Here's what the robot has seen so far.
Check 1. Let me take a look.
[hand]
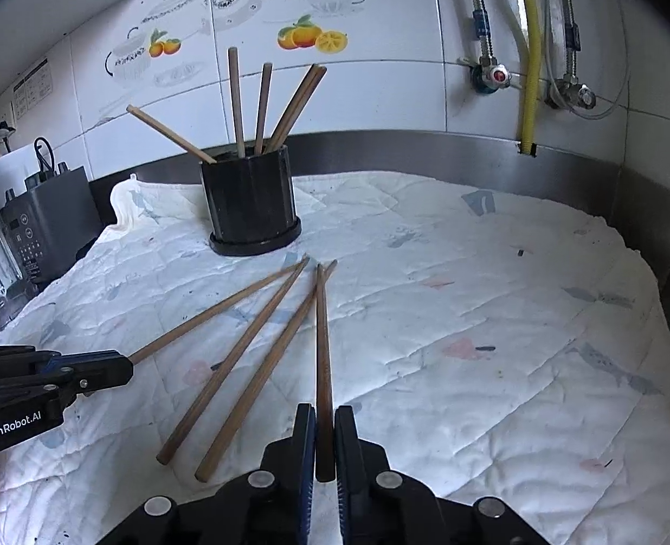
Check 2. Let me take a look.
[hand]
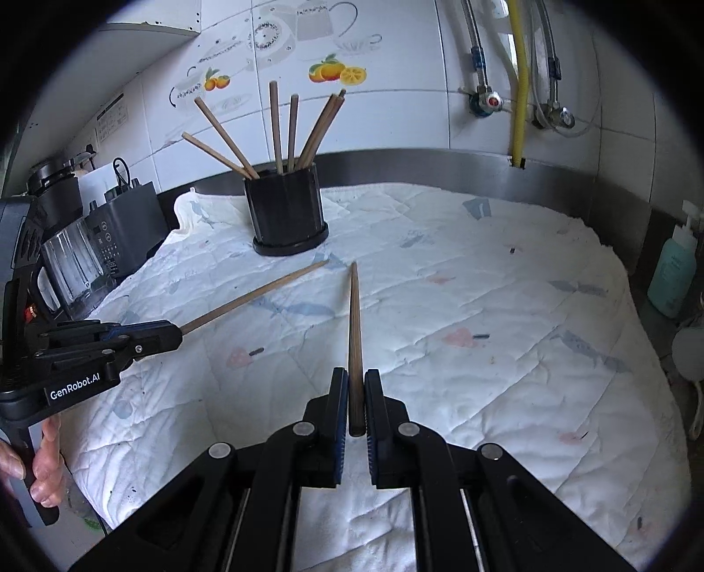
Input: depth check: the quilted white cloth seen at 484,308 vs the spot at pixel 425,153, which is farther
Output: the spot at pixel 425,153
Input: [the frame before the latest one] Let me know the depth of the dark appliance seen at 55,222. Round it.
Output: 15in
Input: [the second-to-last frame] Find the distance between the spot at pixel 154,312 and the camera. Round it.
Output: 11in
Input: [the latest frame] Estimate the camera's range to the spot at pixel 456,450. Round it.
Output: 3in
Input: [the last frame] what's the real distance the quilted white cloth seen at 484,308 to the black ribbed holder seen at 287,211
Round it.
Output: 10in
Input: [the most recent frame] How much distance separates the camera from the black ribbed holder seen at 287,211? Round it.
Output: 13in
